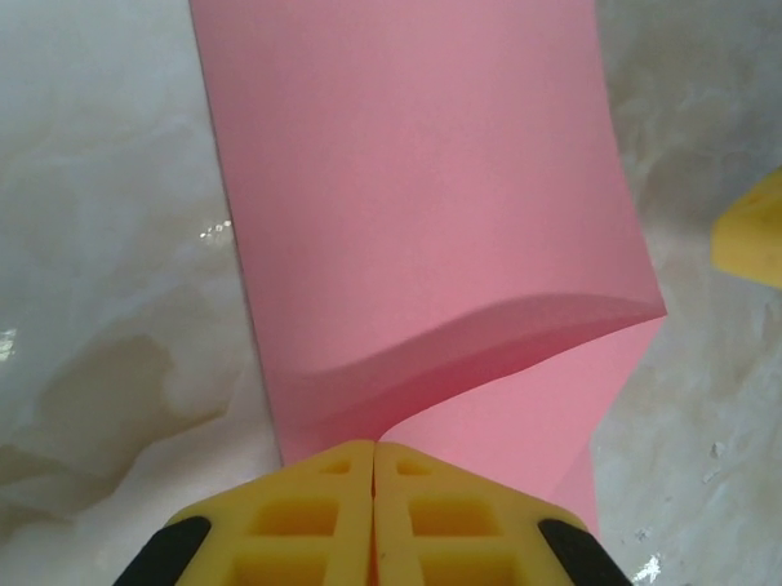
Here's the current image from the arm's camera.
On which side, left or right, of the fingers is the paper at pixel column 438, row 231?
right
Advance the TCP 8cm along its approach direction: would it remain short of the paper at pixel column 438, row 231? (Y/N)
N
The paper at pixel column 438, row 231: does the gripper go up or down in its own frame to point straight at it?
up
